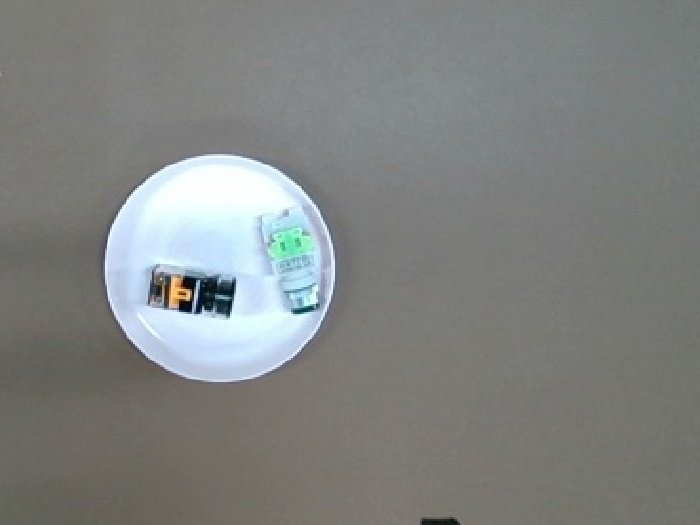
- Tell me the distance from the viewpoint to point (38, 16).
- around 54.9 cm
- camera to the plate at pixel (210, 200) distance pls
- around 58.2 cm
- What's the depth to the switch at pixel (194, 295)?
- around 56.3 cm
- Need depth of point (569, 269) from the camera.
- around 63.4 cm
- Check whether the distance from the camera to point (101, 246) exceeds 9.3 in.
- yes
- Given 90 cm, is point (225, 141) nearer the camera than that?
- yes
